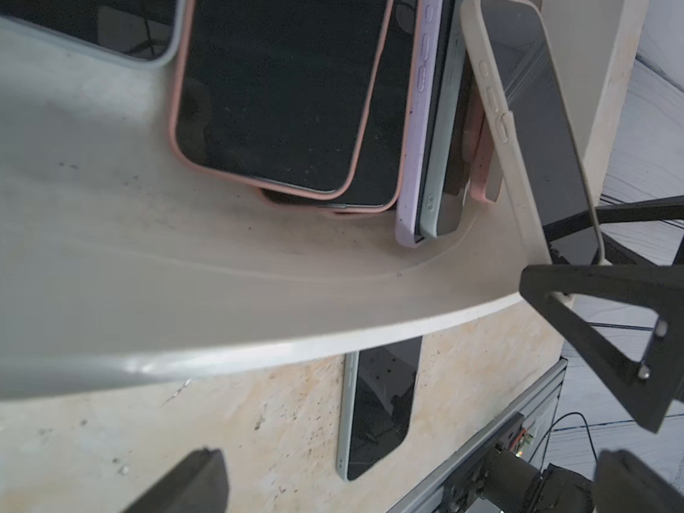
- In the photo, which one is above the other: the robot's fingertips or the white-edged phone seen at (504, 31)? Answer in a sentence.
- In the photo, the white-edged phone seen at (504, 31) is above the robot's fingertips.
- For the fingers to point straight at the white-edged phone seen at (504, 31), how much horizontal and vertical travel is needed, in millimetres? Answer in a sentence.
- You point straight at the white-edged phone seen at (504, 31) after moving 53 mm right and 83 mm up.
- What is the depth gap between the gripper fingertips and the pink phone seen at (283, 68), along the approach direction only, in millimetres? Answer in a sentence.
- Looking down the gripper's axis, the fingertips are behind the pink phone seen at (283, 68) by 104 mm.
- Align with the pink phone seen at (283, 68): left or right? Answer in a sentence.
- The lateral correction needed for the pink phone seen at (283, 68) is to the left.
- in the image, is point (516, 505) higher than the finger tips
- No.
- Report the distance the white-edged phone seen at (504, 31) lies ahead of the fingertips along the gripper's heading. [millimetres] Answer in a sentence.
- Along the tool axis, the white-edged phone seen at (504, 31) sits beyond the tool tip by 153 mm.
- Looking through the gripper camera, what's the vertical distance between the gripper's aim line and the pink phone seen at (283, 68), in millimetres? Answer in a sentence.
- Measured in the wrist cam image, the pink phone seen at (283, 68)'s vertical distance from the end effector's aim line is 72 mm up.
